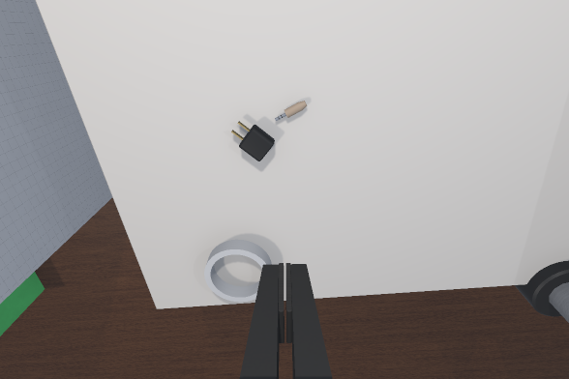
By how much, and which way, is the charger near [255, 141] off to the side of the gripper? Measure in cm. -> left: 3.1
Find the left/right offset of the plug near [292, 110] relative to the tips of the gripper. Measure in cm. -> right: 1.1
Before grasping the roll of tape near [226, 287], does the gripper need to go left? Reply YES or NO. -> YES
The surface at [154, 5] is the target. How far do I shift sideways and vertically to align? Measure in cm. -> left: 12.8 and up: 8.5
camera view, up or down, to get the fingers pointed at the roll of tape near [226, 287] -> down
